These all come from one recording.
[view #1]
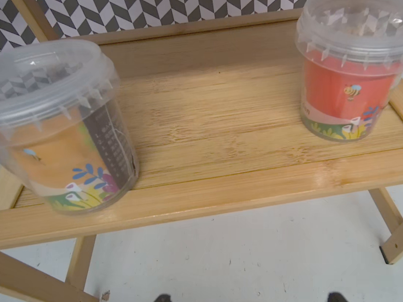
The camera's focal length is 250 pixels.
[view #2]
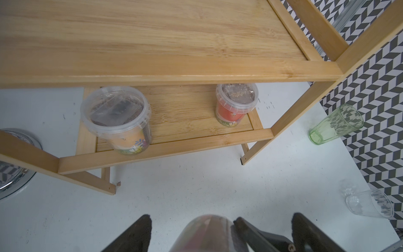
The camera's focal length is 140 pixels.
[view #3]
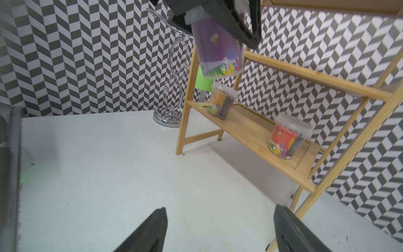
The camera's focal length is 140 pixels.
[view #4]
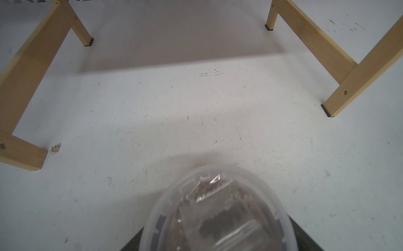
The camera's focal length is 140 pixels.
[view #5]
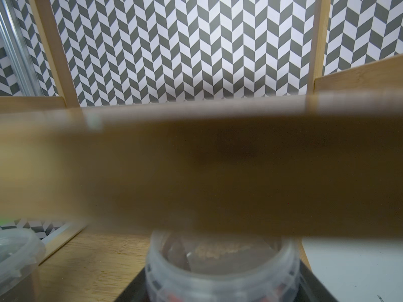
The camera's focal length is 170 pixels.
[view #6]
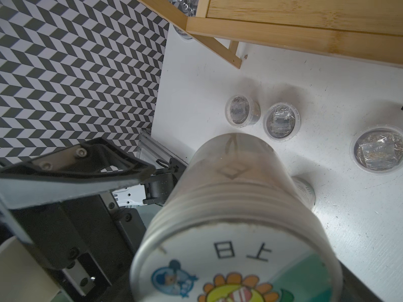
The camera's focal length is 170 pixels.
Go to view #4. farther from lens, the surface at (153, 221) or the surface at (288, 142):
the surface at (288, 142)
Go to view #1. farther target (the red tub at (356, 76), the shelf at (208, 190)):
the shelf
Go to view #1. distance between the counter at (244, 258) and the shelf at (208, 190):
17.8 cm
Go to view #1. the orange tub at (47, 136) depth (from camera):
10.7 cm
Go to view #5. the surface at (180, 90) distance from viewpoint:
44.1 cm
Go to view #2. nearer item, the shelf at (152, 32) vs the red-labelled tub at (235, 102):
the shelf
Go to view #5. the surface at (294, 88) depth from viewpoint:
37.5 cm
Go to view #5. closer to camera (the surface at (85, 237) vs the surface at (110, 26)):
the surface at (85, 237)
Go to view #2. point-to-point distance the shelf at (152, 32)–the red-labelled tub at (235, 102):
13.6 cm
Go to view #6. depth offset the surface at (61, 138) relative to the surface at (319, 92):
22.9 cm
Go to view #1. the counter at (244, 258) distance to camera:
28.7 cm
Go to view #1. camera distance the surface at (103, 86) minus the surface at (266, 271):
-15.3 cm
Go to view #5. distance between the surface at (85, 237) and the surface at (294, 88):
45.8 cm
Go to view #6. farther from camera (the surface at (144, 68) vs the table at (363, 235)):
the surface at (144, 68)
